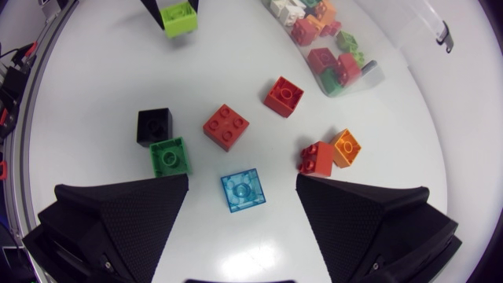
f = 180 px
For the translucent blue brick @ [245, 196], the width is 3.1 cm.
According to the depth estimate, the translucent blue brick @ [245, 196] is 14.5 cm from the camera.
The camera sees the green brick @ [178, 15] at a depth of 13.5 cm.
